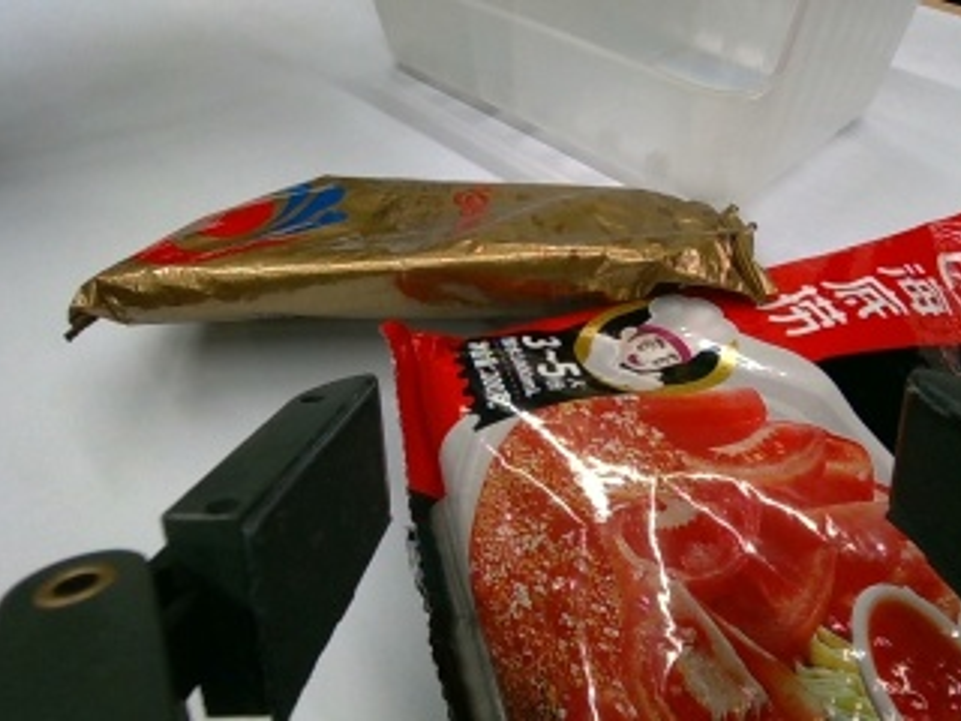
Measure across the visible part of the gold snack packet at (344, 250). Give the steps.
Physical size ≈ 17.2 cm
Edges: (124, 260), (751, 232)
Apparent size = √((751 − 124)² + (260 − 232)²) = 628 px
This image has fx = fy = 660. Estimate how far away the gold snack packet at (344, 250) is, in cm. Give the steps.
Distance from the camera = focal length × physical size / apparent size = 660 × 17.2 / 628 = 18.1 cm
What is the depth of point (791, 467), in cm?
13.2
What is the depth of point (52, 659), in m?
0.050
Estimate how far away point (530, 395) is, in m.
0.143
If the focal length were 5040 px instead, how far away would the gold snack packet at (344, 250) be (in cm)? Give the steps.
Distance from the camera = focal length × physical size / apparent size = 5040 × 17.2 / 628 = 138.0 cm
